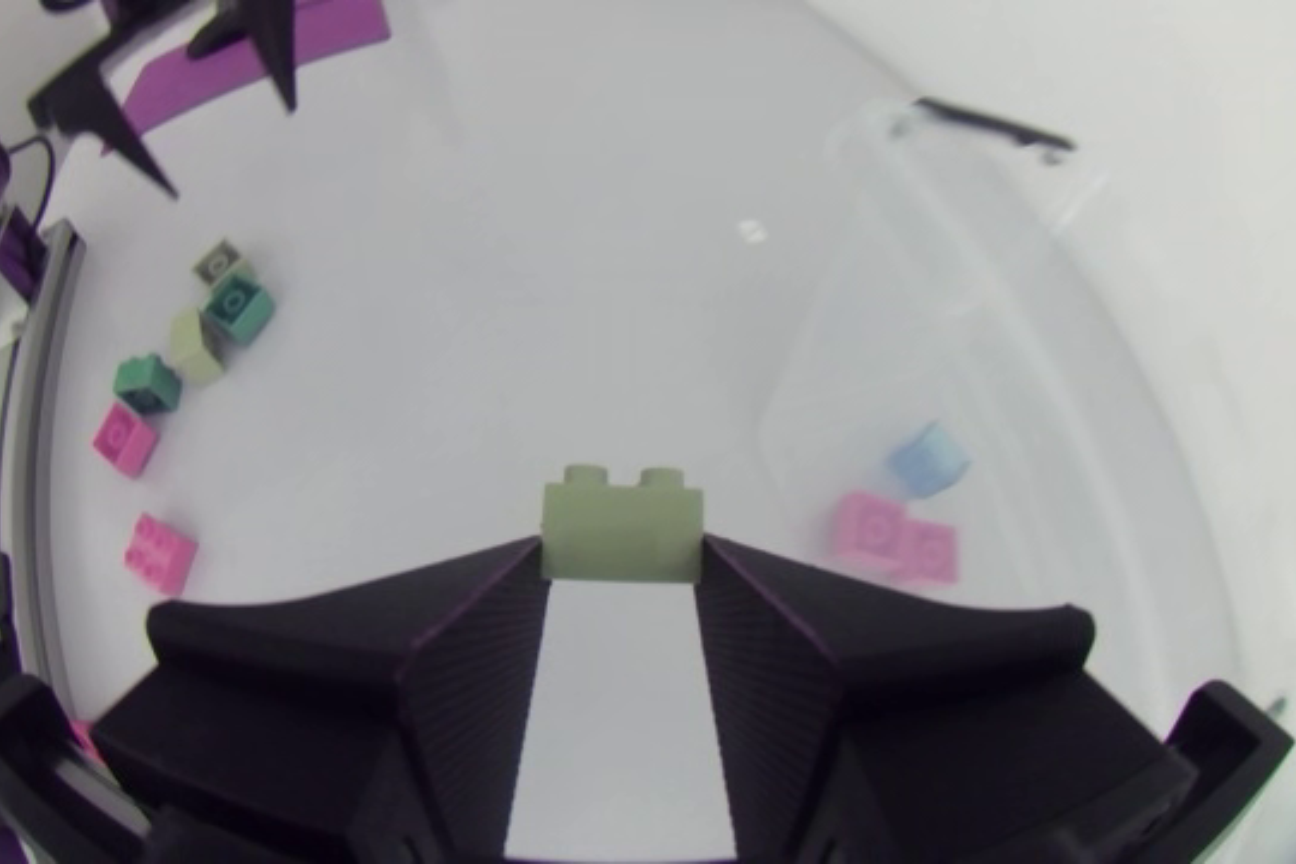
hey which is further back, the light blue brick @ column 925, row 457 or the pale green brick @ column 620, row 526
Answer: The light blue brick
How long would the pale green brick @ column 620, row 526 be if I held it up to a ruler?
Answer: Roughly 3.0 cm
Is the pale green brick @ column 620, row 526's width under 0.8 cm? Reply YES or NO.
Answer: NO
